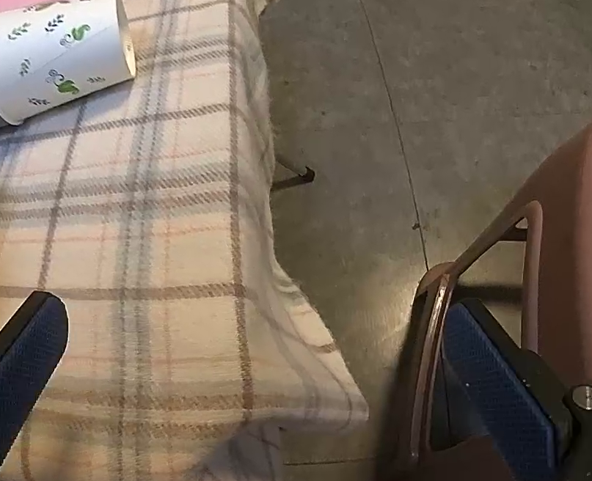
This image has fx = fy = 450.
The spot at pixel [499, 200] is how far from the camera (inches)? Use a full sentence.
From where the picture was taken, the spot at pixel [499, 200] is about 30.5 in away.
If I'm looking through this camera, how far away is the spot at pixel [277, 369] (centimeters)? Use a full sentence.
In camera coordinates, the spot at pixel [277, 369] has a depth of 18.1 cm.
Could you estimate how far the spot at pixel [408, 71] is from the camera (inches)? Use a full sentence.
The spot at pixel [408, 71] has a depth from the camera of 37.0 in.
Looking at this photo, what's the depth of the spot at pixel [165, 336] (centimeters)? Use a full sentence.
The spot at pixel [165, 336] sits 17.2 cm from the camera.
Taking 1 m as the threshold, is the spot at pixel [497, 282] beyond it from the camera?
No.
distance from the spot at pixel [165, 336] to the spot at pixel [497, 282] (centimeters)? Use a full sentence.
The spot at pixel [165, 336] and the spot at pixel [497, 282] sit about 65.7 cm from each other.
